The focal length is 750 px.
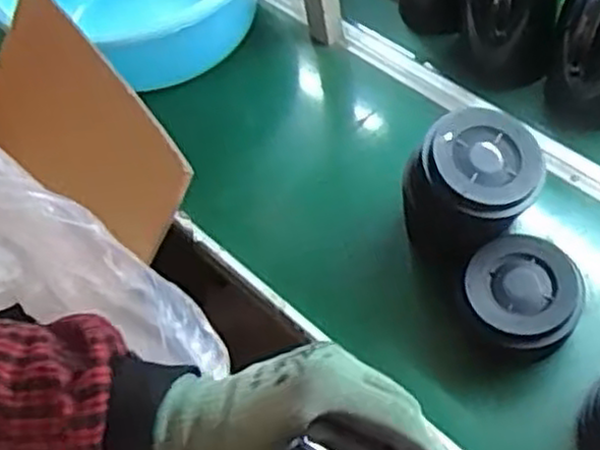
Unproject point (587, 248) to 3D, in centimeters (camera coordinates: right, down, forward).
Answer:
(33.9, 2.8, 85.2)

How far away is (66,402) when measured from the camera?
15.56 inches

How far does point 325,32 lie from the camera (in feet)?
3.512

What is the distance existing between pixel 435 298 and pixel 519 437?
0.633 ft

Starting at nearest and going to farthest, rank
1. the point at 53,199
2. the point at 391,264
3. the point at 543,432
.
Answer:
the point at 53,199, the point at 543,432, the point at 391,264

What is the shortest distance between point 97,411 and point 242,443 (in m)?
0.075

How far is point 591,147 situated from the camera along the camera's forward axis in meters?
0.966

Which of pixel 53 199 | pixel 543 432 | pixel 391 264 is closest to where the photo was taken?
pixel 53 199

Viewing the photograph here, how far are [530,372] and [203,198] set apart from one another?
1.551 ft

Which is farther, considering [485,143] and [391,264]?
[391,264]

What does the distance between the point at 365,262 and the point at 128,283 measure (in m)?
0.343

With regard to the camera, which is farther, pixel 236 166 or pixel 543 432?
pixel 236 166

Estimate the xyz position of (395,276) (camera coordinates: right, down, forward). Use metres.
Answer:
(0.123, 0.066, 0.954)

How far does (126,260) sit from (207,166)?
1.078ft

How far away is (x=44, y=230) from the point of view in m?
0.705

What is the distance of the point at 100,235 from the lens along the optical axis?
0.710 metres

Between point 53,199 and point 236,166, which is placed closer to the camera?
point 53,199

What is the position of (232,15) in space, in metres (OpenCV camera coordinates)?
(-0.086, -0.271, 0.984)

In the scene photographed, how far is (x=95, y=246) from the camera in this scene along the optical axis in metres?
0.711

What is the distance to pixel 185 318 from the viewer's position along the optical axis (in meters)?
0.756

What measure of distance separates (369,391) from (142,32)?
0.642m

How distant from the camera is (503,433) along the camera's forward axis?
79.8cm

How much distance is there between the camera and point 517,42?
99.3 cm
